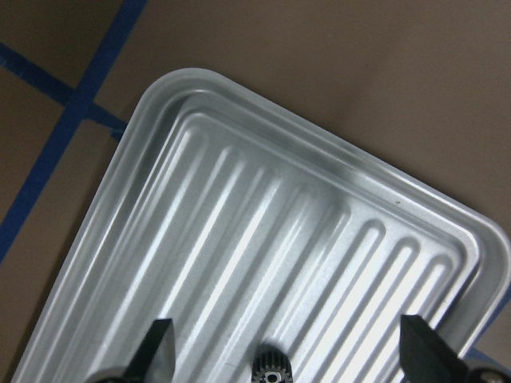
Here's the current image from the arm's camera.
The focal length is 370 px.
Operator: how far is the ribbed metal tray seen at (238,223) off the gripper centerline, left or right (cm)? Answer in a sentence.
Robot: The horizontal offset in the image from the tool tip to the ribbed metal tray is 2.2 cm left.
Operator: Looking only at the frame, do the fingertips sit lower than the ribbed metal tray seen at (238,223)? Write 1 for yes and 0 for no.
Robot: 1.
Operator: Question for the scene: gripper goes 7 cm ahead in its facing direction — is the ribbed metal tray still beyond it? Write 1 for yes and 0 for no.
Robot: 0
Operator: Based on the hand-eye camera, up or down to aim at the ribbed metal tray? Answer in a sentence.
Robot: As shown by the wrist cam, the gripper reaches the ribbed metal tray in aim by moving up.
